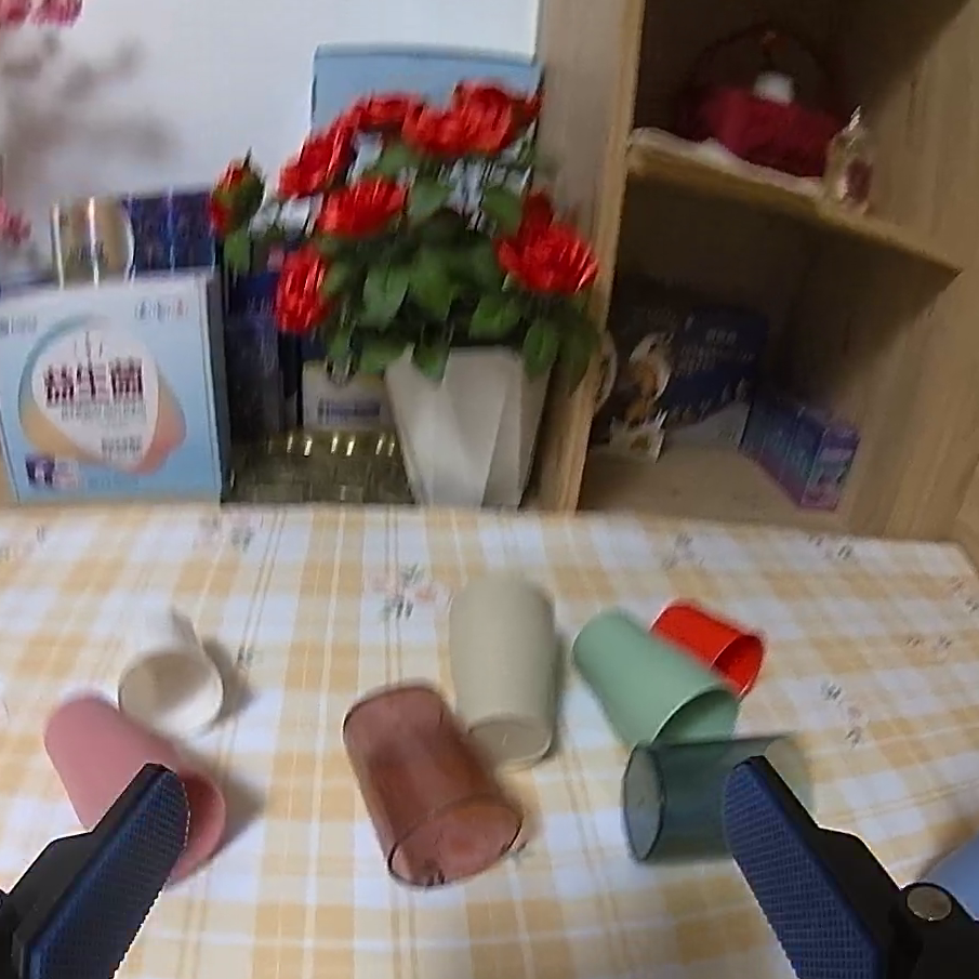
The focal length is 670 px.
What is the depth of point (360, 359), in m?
0.56
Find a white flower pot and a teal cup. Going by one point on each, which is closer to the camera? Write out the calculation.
White flower pot: at (470, 428), depth ~ 61.9 cm
Teal cup: at (657, 692), depth ~ 37.0 cm
Depths: 37.0 < 61.9
Closer to the camera: teal cup
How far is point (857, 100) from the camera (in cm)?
60.4
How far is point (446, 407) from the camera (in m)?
0.61
